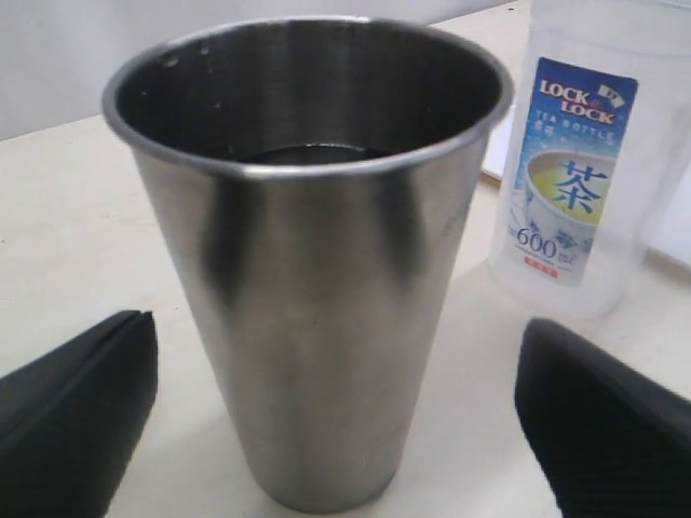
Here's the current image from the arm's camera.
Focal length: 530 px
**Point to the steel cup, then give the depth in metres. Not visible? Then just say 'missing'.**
[312, 270], 0.10 m

